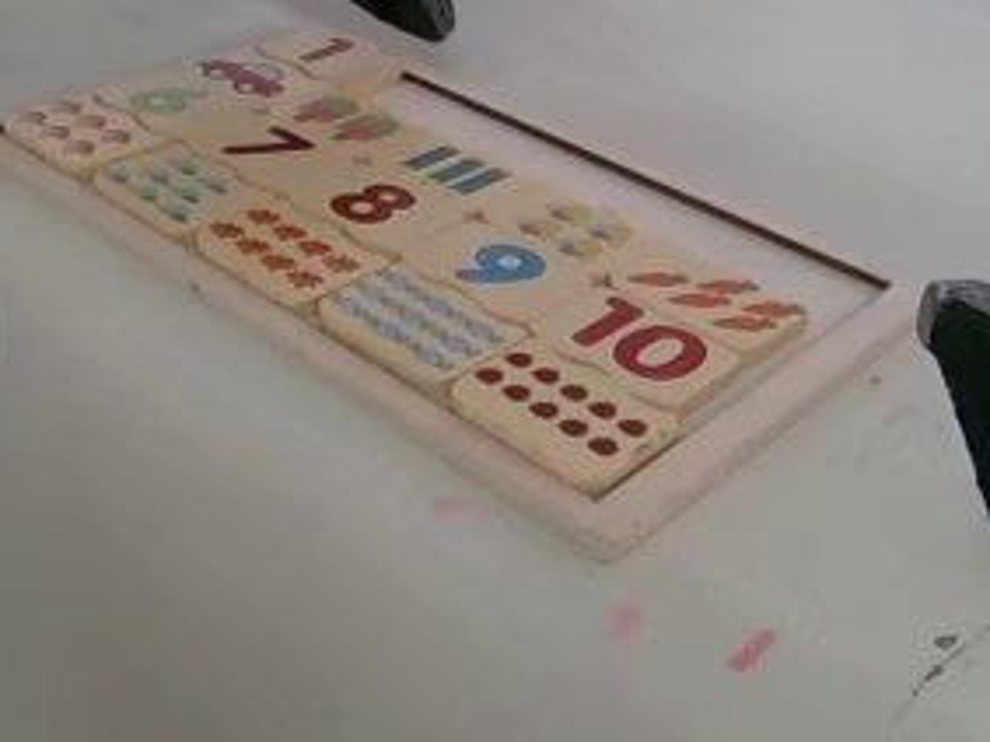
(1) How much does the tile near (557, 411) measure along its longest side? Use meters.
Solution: Around 0.036 m long.
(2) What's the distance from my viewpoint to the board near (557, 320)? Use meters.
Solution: Close to 0.280 m.
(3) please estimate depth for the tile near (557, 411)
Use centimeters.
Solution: The tile near (557, 411) sits about 25.3 cm away.
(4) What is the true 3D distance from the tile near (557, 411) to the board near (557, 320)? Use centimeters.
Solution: Best guess: 3.1 cm.
